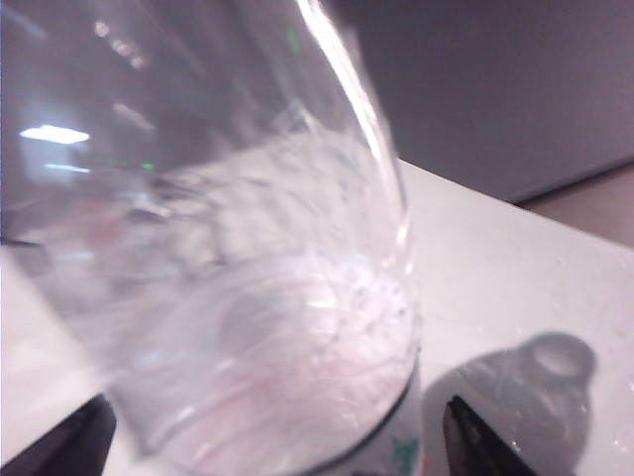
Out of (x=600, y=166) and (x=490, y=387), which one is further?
(x=600, y=166)

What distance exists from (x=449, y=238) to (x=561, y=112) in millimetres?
1664

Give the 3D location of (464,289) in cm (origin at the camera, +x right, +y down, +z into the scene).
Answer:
(9.6, 3.5, 30.5)

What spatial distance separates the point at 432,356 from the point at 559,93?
174.2 centimetres

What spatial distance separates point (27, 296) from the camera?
1.193ft

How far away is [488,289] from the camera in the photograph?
0.990 feet

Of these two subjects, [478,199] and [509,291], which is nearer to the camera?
[509,291]

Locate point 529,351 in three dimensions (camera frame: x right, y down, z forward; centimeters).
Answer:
(11.6, 6.4, 25.4)

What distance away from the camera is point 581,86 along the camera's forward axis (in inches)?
67.40

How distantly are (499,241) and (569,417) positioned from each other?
0.15 m

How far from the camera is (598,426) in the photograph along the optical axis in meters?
0.21

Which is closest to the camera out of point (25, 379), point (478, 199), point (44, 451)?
point (44, 451)

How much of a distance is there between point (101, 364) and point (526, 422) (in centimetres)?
24.9

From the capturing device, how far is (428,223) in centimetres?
37.8

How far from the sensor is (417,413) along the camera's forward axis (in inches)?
9.01

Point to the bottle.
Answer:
(249, 298)

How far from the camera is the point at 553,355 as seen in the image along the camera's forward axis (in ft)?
0.82

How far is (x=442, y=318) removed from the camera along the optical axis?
0.28m
